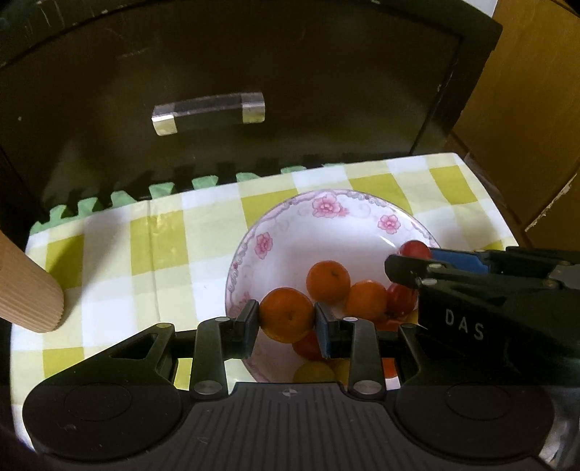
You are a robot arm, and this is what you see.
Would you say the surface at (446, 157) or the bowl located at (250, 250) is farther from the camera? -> the surface at (446, 157)
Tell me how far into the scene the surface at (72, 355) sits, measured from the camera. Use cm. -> 16.0 cm
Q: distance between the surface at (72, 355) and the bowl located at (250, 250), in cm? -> 18.3 cm
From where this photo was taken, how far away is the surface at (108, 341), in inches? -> 6.8 in
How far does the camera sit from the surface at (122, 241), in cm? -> 21.6 cm
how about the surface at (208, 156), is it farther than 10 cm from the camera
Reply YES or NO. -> YES
